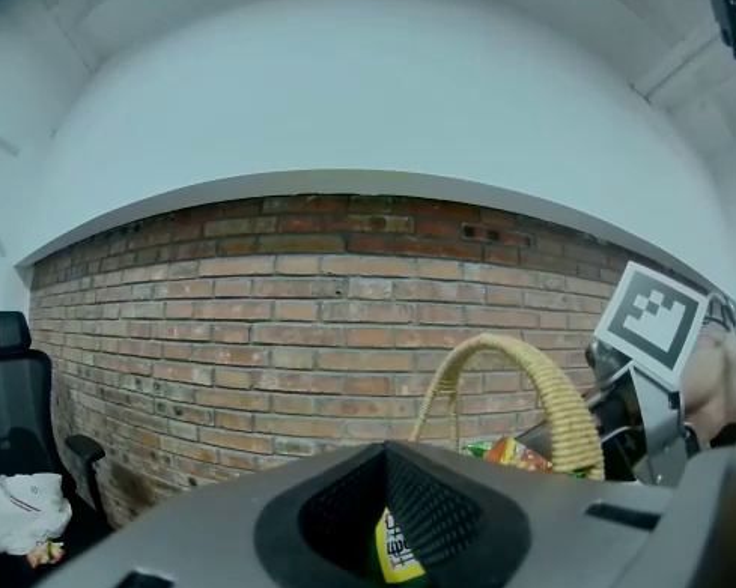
Input: In this picture, how far from the camera is the spot at pixel (330, 427)?
Output: Around 50.1 cm.
Input: Checking: how far is the spot at pixel (226, 406) from the spot at pixel (392, 289)?
Output: About 53.7 cm, straight-line.
Input: Between the spot at pixel (562, 448) and the spot at pixel (392, 289), which is further from where the shot was taken?
Output: The spot at pixel (392, 289) is further away.
Input: is the spot at pixel (486, 399) further away than 90 cm from cam
Return a boolean.
Output: False
Input: The spot at pixel (456, 343) to the spot at pixel (486, 399), how far?
Output: Close to 17.8 cm.
